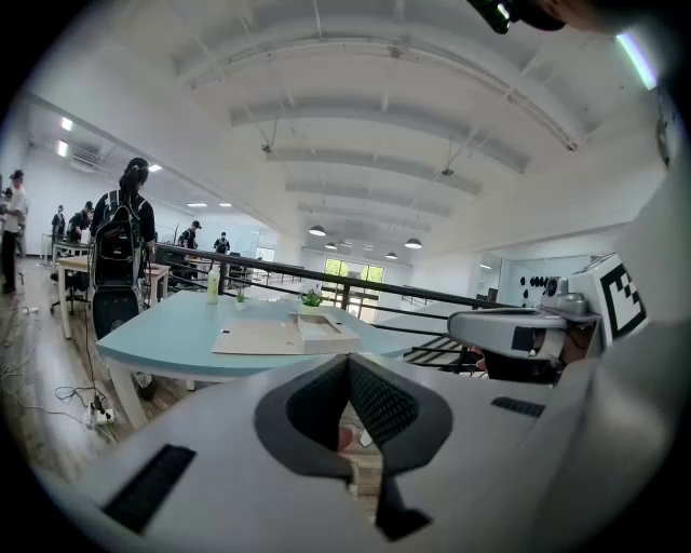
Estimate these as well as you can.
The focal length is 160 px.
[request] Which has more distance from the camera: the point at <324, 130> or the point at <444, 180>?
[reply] The farther one is the point at <444, 180>.
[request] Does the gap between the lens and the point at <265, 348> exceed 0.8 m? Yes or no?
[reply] no
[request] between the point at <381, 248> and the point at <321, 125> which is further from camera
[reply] Looks like the point at <381, 248>.
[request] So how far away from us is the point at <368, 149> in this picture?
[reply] Estimated at 3.01 m.
